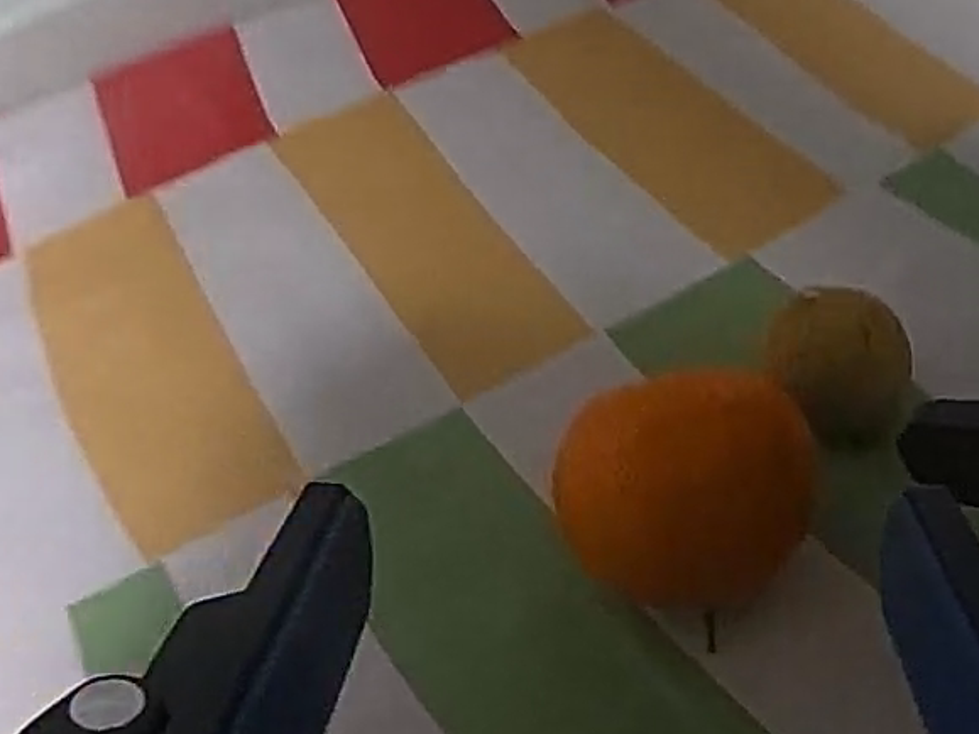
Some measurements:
Comparing how far the orange at (678, 476) and the smaller yellow-green fruit at (837, 345) are from the camera, the farther is the smaller yellow-green fruit.
The width of the orange at (678, 476) is 3.8 cm.
